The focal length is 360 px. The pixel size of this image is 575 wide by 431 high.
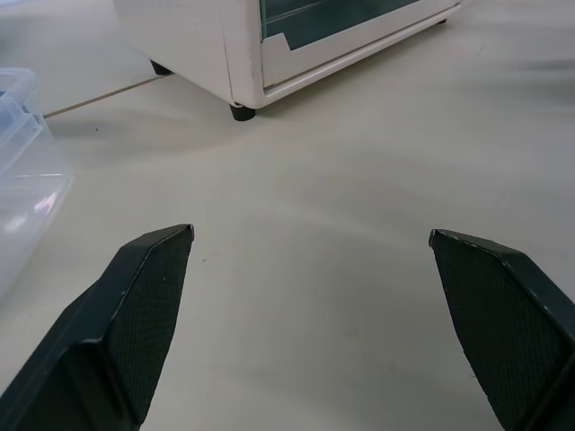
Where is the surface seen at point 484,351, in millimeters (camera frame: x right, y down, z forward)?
(42, 29, 75)

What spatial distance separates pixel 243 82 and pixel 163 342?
19.6 centimetres

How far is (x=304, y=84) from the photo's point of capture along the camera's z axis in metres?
0.259

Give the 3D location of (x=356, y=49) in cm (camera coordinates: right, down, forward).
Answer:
(5.5, -13.4, 28.2)

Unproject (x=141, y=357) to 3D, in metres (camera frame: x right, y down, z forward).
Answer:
(-0.028, 0.027, 0.067)

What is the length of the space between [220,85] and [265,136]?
0.051m

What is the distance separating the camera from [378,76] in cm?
29.5

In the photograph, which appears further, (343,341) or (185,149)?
(185,149)

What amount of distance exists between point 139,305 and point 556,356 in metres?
0.073

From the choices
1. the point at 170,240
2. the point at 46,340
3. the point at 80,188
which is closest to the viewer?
the point at 46,340

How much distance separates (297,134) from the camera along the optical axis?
0.244 m

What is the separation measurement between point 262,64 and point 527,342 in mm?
214

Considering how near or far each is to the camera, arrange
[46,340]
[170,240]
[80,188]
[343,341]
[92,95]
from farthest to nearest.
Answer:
[92,95]
[80,188]
[343,341]
[170,240]
[46,340]

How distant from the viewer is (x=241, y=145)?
0.794 ft

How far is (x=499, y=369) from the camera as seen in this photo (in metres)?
0.070

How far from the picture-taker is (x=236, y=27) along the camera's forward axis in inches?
8.35

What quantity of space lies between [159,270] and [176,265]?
0.012 meters

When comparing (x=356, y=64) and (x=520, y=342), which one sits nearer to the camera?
(x=520, y=342)

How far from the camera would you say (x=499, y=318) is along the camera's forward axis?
0.071 metres

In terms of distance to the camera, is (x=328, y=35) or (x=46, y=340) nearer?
(x=46, y=340)

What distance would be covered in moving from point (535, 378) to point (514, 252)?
0.025 metres

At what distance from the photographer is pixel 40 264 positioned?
18.0 cm

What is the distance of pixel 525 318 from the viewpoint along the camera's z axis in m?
0.065
